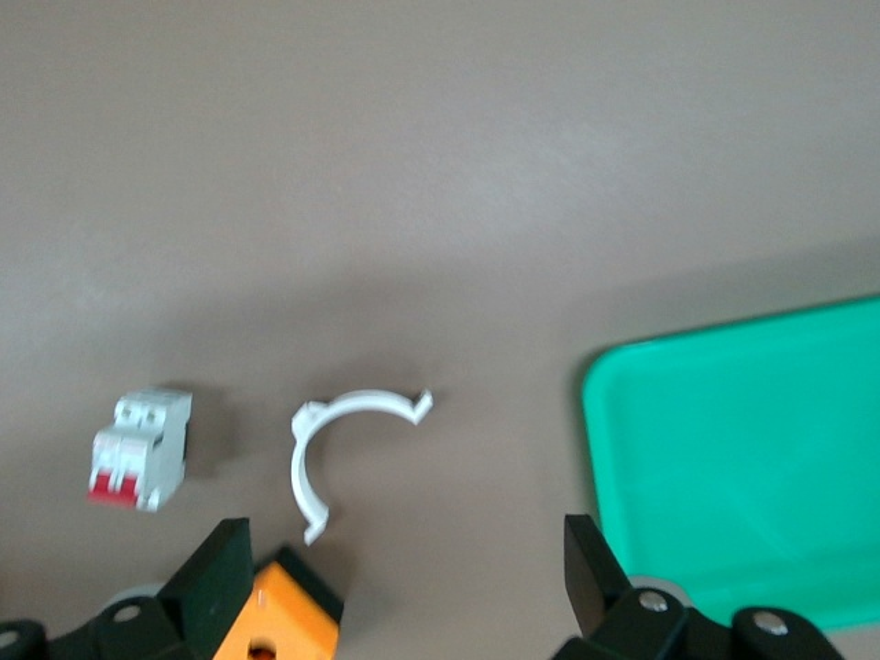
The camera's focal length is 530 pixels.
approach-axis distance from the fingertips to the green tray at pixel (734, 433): 10.1 inches
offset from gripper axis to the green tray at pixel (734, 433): Right: 9.8 inches, down: 2.1 inches
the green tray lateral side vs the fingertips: Right
